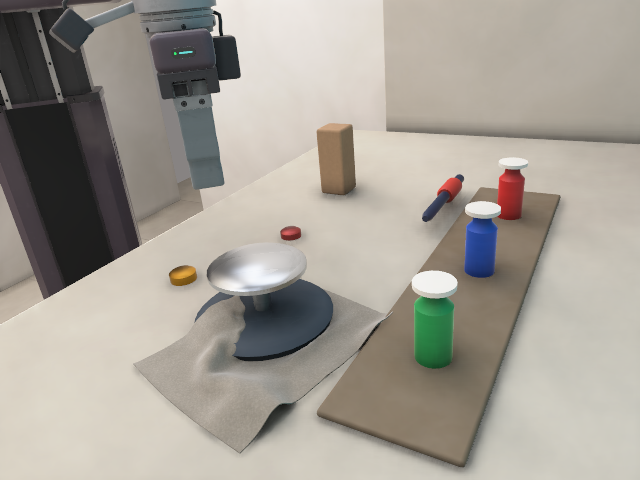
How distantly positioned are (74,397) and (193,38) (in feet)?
1.162

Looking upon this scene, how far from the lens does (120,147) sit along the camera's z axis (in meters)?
2.654

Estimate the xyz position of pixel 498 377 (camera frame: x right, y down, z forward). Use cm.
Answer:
(16.5, 12.7, 47.3)

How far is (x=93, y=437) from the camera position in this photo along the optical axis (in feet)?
1.471

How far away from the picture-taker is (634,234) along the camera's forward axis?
2.299 ft

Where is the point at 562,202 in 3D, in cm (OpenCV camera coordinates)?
(38.7, -6.0, 81.8)

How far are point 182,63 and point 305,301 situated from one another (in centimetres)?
29.1

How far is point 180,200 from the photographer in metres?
3.083

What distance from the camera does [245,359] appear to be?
522 mm

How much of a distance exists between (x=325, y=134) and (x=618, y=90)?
633 mm

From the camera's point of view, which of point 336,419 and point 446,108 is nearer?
point 336,419

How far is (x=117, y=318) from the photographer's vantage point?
619mm

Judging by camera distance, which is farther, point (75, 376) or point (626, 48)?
point (626, 48)

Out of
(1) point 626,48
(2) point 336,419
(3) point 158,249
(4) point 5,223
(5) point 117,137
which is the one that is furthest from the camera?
(5) point 117,137

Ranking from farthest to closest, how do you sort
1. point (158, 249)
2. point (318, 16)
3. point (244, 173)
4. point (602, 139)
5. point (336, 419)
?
point (244, 173)
point (318, 16)
point (602, 139)
point (158, 249)
point (336, 419)

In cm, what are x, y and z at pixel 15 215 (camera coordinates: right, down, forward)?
(-67.4, -5.4, 113.2)

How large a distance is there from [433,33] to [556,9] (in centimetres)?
25.8

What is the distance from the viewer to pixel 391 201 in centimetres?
88.2

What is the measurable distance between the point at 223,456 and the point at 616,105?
1.047 meters

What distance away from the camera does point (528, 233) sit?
2.338ft

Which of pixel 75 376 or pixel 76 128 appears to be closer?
pixel 75 376

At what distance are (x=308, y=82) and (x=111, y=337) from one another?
132.5 centimetres

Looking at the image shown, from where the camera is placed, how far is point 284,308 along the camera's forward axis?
57.9 cm
